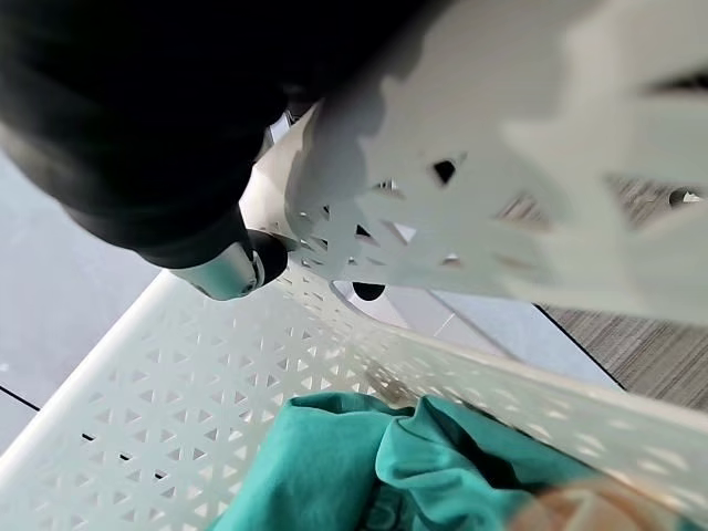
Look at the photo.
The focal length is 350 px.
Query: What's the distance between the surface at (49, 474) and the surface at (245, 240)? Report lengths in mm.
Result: Best guess: 116 mm.
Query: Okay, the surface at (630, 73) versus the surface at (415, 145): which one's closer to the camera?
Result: It looks like the surface at (630, 73) is nearer.
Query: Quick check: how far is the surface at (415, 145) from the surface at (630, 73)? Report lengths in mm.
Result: Around 27 mm, point to point.
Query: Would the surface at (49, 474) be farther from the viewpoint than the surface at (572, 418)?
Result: yes
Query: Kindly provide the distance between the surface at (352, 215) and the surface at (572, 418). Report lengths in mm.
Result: Best guess: 65 mm.
